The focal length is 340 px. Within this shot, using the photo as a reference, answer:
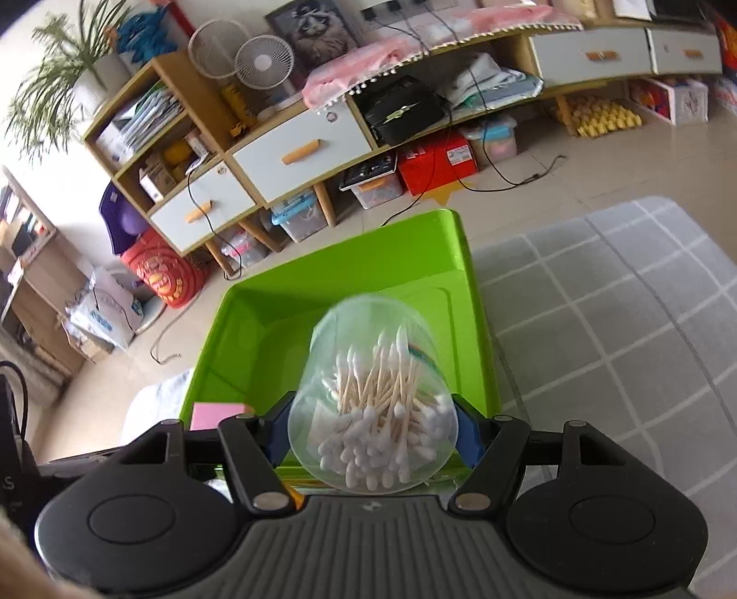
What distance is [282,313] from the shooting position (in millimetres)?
355

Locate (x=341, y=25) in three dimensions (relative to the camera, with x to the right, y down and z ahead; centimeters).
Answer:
(-9.5, -92.9, 78.0)

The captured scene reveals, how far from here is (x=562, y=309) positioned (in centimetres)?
23.6

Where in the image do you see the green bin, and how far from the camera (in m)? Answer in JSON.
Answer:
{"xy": [341, 272], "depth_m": 0.314}

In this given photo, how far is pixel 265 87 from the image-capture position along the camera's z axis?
837 mm

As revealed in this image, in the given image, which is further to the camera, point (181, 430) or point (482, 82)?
point (482, 82)

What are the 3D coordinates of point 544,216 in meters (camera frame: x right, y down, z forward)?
(0.417, -0.252, 0.726)

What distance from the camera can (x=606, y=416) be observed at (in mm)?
174

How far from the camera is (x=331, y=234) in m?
1.081

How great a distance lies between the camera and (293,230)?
1106mm

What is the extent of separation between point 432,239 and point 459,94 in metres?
0.750

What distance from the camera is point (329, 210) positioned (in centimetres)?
105.8

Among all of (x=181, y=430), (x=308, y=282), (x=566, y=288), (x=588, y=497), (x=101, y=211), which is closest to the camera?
(x=588, y=497)

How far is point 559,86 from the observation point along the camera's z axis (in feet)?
2.298

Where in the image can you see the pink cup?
(217, 415)

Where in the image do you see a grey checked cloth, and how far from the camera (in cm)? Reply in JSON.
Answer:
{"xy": [622, 314], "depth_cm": 20.8}

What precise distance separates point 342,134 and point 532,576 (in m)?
0.975

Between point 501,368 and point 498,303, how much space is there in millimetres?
62

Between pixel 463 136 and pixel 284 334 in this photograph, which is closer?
pixel 284 334

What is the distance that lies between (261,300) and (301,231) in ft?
2.714
